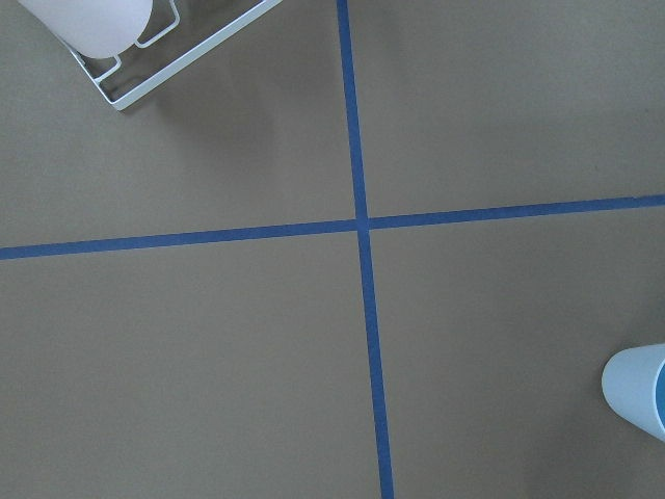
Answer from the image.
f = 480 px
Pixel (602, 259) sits 16 in from the camera.
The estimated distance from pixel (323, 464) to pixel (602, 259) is 11 in.
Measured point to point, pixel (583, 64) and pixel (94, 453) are 21 in apart.
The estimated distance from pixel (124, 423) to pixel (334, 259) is 8 in.
